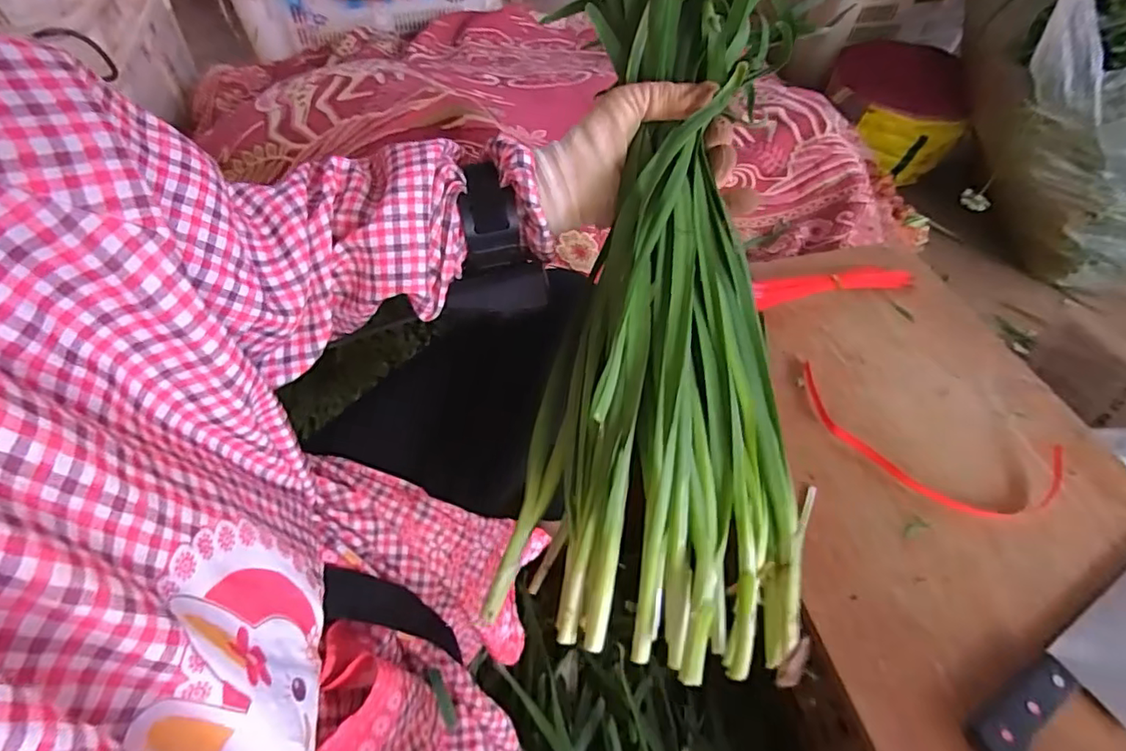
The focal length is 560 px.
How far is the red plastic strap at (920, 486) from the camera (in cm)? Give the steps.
Endpoints: (809, 406), (1061, 491)
Real size ≈ 26.1 cm
Size in the image = √((1061 − 809)² + (491 − 406)²) = 266 px
Distance from the camera = focal length × real size ÷ size in the image = 560 × 26.1 ÷ 266 = 54.9 cm
